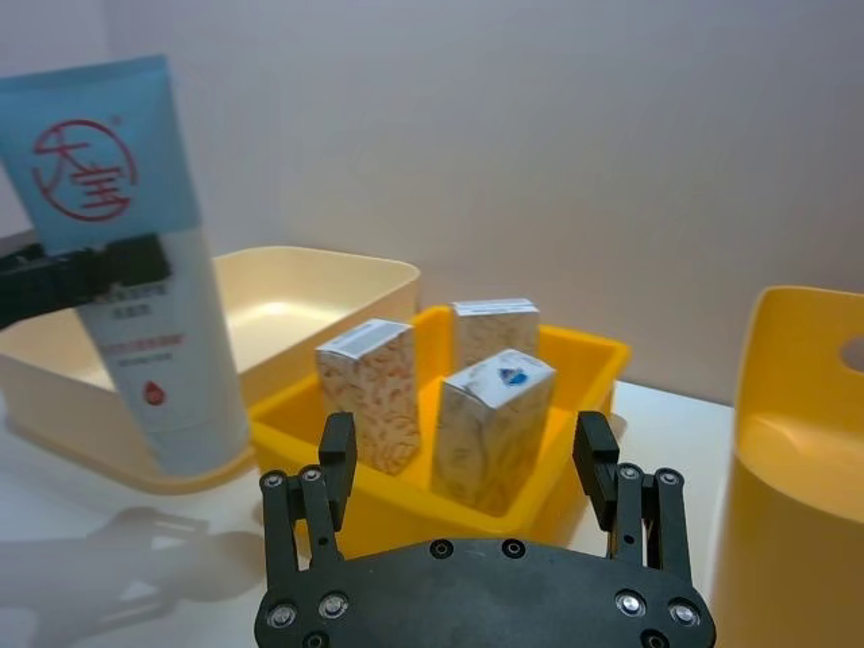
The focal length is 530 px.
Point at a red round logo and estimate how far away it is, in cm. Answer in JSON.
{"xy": [85, 174], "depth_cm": 19.5}
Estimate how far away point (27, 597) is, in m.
0.280
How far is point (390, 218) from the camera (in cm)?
59.1
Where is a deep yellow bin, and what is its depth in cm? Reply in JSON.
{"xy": [394, 512], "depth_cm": 24.8}
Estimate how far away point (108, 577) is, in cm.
29.2
